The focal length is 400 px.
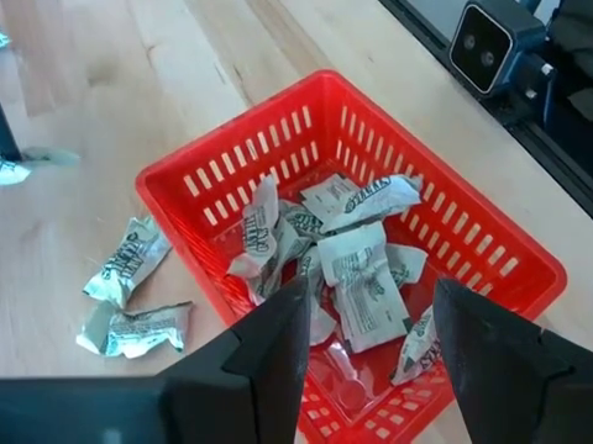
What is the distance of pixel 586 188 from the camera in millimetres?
220

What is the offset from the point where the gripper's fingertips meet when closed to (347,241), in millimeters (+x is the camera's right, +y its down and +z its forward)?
(4, -11, 84)

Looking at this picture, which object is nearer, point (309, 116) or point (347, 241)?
point (347, 241)

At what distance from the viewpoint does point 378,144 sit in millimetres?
199

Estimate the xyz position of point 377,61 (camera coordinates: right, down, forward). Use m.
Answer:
(0.060, -0.118, 0.289)

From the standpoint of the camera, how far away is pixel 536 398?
57 millimetres

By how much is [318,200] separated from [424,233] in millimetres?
60

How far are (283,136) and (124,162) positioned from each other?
0.369 ft

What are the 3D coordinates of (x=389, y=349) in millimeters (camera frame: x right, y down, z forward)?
(45, 61, 186)

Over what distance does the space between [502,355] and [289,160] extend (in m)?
0.173

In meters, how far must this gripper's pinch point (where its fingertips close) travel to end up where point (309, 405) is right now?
0.067

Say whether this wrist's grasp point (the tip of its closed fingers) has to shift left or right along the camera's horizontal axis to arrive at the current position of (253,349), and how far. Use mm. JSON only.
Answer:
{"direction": "left", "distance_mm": 28}

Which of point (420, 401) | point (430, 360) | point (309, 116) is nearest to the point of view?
point (420, 401)

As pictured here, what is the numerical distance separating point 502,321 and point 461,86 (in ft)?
0.782

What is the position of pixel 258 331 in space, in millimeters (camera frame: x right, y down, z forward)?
(-7, 20, 75)

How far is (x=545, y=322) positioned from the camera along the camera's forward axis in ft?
0.614

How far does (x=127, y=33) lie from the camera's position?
32.5 centimetres

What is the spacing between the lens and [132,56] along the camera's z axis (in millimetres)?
312

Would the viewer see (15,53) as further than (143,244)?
Yes

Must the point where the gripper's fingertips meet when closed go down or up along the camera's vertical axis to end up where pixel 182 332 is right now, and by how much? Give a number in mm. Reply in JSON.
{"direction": "down", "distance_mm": 33}

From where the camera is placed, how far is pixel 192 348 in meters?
0.200

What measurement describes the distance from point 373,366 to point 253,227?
0.293 ft

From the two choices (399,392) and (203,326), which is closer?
(399,392)

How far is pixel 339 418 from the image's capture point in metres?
0.172

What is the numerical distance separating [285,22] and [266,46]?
0.102 feet

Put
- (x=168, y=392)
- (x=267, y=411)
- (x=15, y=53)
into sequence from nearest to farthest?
(x=168, y=392), (x=267, y=411), (x=15, y=53)

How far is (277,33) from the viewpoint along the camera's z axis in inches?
12.28
